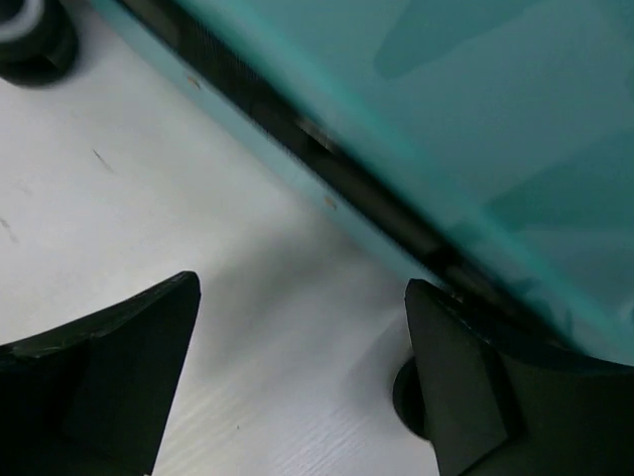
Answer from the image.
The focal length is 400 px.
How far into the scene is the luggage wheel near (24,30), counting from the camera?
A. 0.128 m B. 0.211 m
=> B. 0.211 m
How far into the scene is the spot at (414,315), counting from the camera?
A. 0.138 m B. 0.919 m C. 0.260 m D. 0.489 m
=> A. 0.138 m
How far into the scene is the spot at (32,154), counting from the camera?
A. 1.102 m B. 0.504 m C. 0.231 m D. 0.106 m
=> C. 0.231 m
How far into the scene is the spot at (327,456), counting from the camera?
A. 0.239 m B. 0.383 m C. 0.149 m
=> A. 0.239 m
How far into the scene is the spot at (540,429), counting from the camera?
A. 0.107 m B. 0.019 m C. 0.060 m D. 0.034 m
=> C. 0.060 m
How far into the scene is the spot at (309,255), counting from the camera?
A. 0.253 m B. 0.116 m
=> A. 0.253 m
